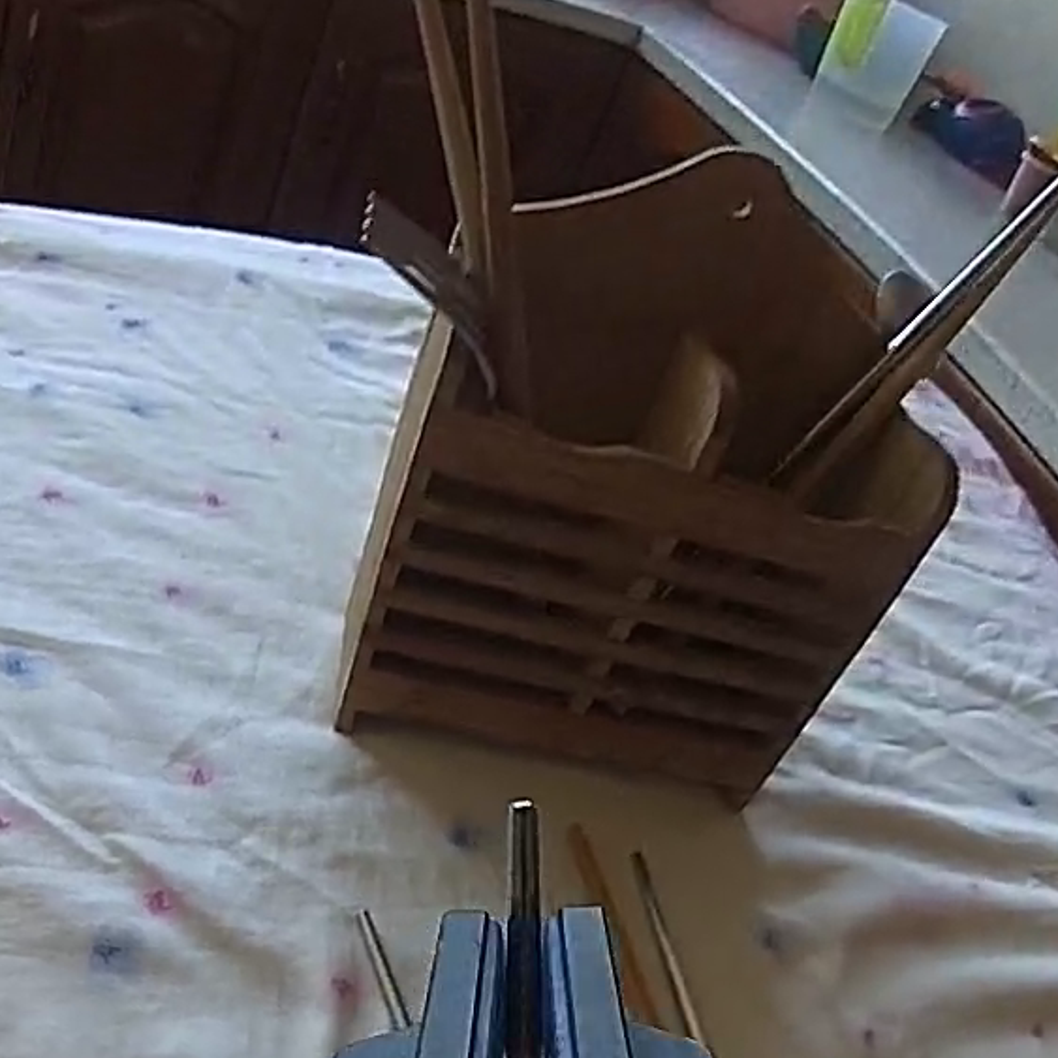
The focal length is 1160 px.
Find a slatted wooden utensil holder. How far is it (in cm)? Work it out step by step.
Pixel: (579, 596)
Edges: (613, 767), (726, 152)
Size in the image = sqrt((726 - 613)^2 + (767 - 152)^2) = 625 px
Actual size ≈ 18.8 cm
Distance from the camera = focal length * actual size / size in the image = 1160 * 18.8 / 625 = 34.9 cm
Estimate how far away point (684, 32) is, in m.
1.279
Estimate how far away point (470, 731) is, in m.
0.352
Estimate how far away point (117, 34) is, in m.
1.095
